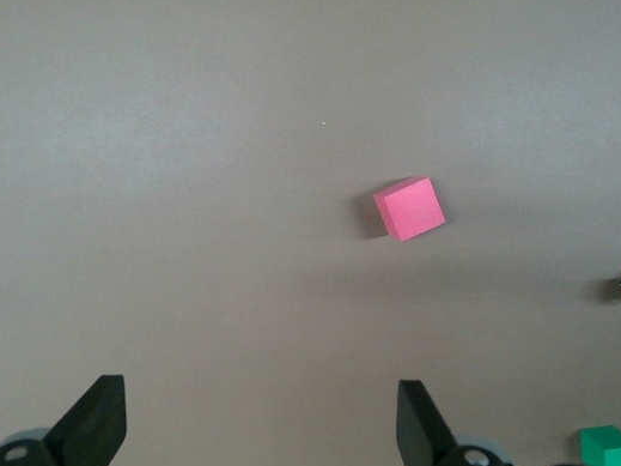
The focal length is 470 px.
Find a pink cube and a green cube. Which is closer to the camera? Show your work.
Pink cube: pixel (408, 204), depth ≈ 55.6 cm
Green cube: pixel (610, 452), depth ≈ 61.7 cm
Comparison: 55.6 < 61.7
Closer to the camera: pink cube
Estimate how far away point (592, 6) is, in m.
0.588
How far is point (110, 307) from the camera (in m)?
0.622
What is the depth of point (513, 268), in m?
0.633
